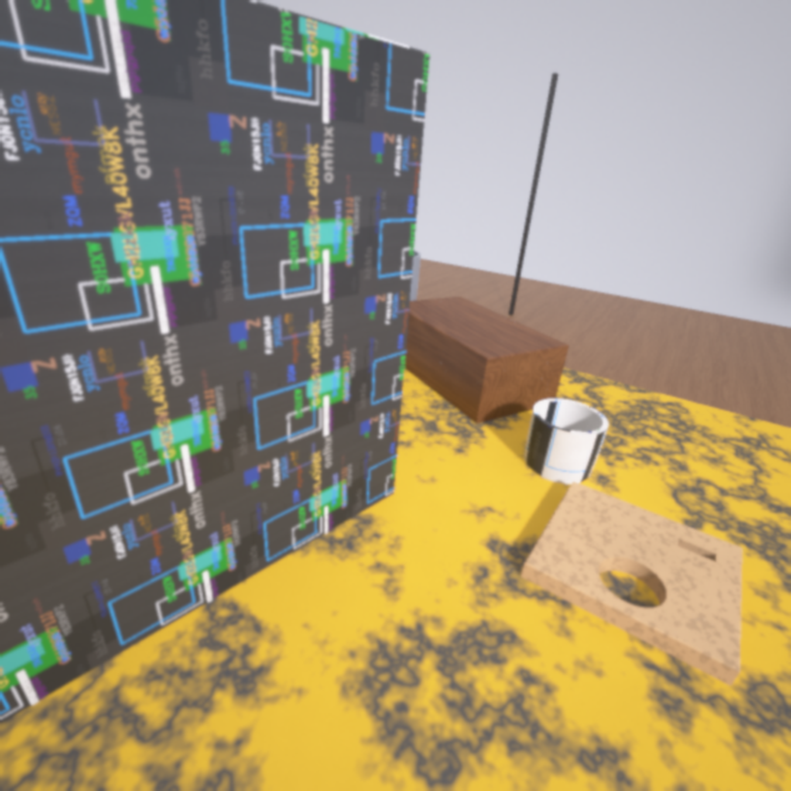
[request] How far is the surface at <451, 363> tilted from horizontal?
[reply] Roughly 90°
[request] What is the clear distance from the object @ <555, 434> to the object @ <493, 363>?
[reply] Roughly 37 mm
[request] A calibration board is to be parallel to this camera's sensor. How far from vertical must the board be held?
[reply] Roughly 27°
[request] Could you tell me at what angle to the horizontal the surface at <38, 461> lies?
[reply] Roughly 90°
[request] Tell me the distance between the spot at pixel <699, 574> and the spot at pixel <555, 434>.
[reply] Roughly 90 mm
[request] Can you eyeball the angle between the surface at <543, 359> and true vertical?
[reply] Roughly 0°
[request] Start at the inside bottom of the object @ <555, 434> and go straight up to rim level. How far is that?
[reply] Roughly 30 mm
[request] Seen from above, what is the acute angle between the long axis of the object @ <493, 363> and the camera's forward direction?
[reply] Roughly 31°
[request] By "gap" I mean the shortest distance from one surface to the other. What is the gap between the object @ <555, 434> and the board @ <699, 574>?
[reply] Roughly 8 mm
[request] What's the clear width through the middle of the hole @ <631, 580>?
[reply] Roughly 27 mm
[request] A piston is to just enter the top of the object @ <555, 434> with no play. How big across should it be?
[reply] Roughly 36 mm
